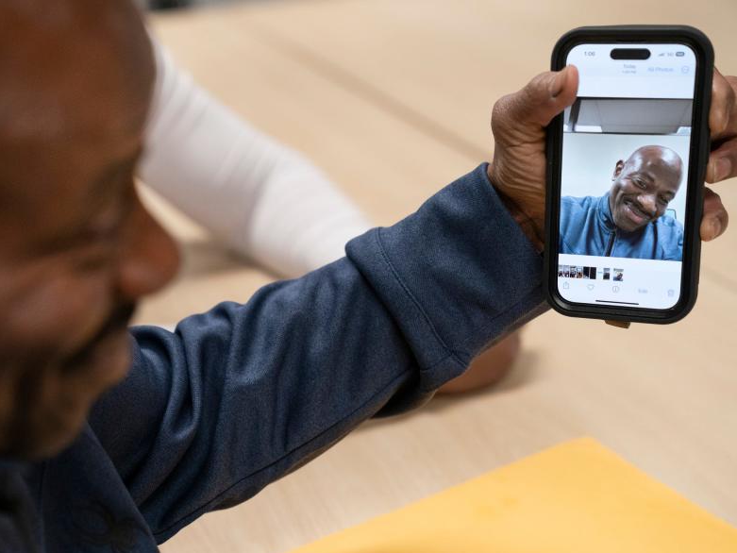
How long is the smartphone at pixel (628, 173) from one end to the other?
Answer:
15.5 centimeters.
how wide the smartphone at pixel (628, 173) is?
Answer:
I'd put it at 8.2 centimeters.
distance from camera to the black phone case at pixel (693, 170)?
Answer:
It's roughly 86.9 centimeters from the lens.
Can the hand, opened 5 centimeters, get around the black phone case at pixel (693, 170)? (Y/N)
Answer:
N.
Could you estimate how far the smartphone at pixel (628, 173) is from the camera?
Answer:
It's roughly 88.4 centimeters from the lens.
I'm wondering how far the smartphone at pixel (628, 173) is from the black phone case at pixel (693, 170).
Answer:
approx 3.4 centimeters
